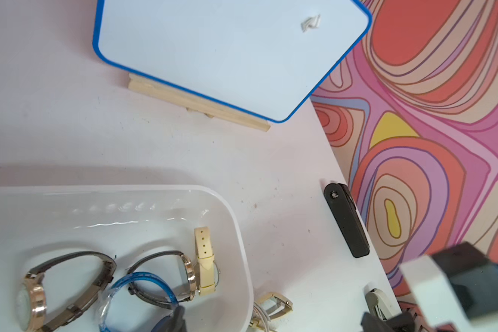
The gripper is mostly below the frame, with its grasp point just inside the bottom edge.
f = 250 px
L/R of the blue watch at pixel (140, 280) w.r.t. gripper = left
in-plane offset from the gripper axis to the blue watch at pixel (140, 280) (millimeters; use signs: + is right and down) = -139, 114
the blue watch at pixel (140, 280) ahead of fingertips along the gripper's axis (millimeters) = 135
